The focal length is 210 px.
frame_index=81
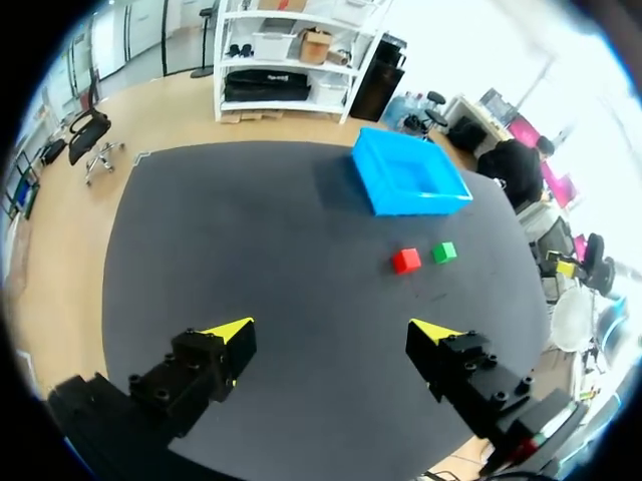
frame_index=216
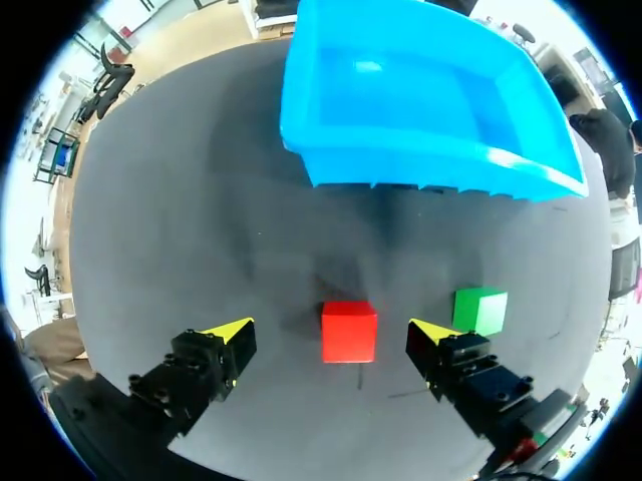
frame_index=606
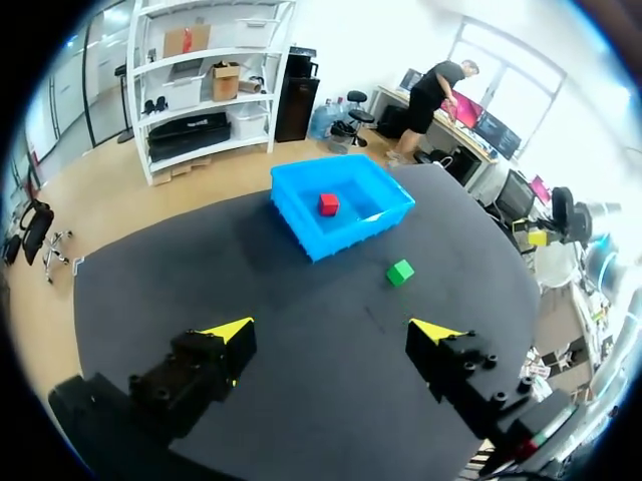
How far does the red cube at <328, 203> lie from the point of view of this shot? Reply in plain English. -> Around 367 millimeters.
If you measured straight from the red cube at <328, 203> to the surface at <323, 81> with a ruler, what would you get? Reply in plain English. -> My estimate is 2084 millimeters.
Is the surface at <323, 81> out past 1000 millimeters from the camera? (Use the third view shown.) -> yes
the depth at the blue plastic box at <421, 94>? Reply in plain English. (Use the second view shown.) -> Approximately 131 millimeters.
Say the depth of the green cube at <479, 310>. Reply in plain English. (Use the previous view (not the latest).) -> Around 104 millimeters.
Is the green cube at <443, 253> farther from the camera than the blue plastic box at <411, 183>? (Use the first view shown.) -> no
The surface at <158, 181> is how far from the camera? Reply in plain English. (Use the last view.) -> I'd estimate 1184 millimeters.
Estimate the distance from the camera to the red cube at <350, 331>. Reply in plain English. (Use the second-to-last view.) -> Its depth is about 104 millimeters.
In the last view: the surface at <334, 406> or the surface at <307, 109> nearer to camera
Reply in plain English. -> The surface at <334, 406> is in front.
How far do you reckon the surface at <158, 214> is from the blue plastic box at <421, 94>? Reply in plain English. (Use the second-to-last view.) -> Just about 245 millimeters.
